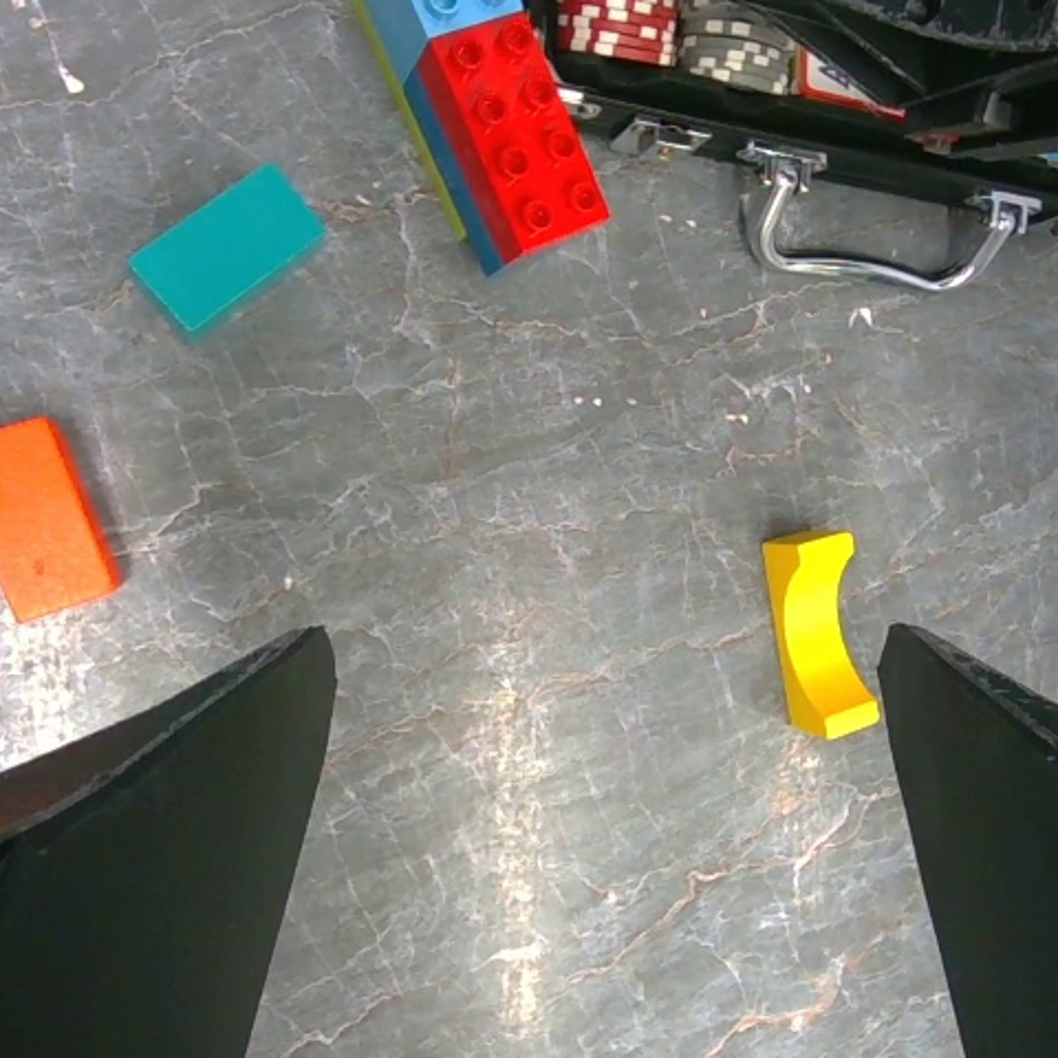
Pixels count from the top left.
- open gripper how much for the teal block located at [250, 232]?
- 2.6 cm.
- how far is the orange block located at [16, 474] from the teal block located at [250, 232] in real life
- 9.1 cm.
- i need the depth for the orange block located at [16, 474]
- 25.0 cm.
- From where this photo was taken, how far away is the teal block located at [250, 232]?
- 27.1 cm.
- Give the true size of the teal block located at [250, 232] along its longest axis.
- 5.0 cm.
